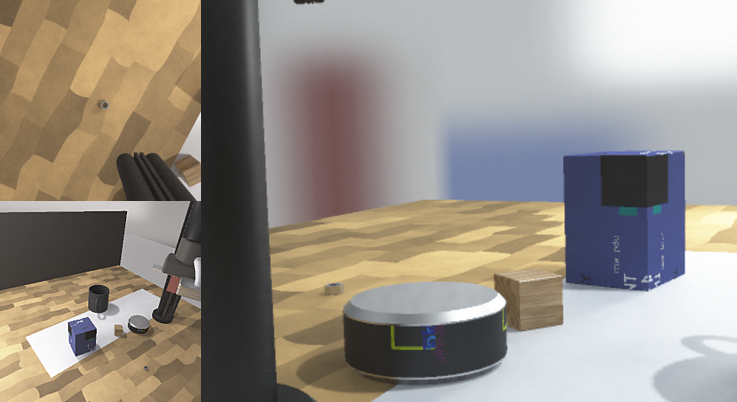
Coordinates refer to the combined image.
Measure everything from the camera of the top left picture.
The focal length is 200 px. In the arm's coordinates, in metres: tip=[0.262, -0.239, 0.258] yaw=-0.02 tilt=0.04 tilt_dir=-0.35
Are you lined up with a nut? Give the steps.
Nut: pixel (106, 107)
Going straight down, the gripper lands at: (98, 98)
Offset right in the picture ≈ 0.013 m
Offset up in the picture ≈ -0.014 m
Picture right, in the arm's axes = (cos(yaw), sin(yaw)) = (cos(-0.02), sin(-0.02)) = (1.000, -0.020)
Picture up, in the arm's axes = (-sin(yaw), cos(yaw)) = (0.020, 1.000)
Move = offset right * picture right + offset up * picture up = 0.013 * (1.000, -0.020) + (-0.014) * (0.020, 1.000) = (0.013, -0.014) m
Goal = tip + move = (0.262, -0.239) + (0.013, -0.014) = (0.275, -0.253) m
Distance to move = sqrt(0.013^2 + (-0.014)^2) = 0.019 m
Lined up (within 0.02 m)? 0.019 < 0.02, so yes
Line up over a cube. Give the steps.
Cube: pixel (190, 170)
Going straight down, the gripper lands at: (98, 98)
Offset right in the picture ≈ 0.140 m
Offset up in the picture ≈ -0.111 m
Picture right, in the arm's axes = (cos(yaw), sin(yaw)) = (cos(-0.02), sin(-0.02)) = (1.000, -0.020)
Picture up, in the arm's axes = (-sin(yaw), cos(yaw)) = (0.020, 1.000)
Move = offset right * picture right + offset up * picture up = 0.140 * (1.000, -0.020) + (-0.111) * (0.020, 1.000) = (0.138, -0.114) m
Goal = tip + move = (0.262, -0.239) + (0.138, -0.114) = (0.400, -0.353) m
Distance to move = sqrt(0.138^2 + (-0.114)^2) = 0.179 m
Already lined up (within 0.02 m)? 0.179 >= 0.02, so no
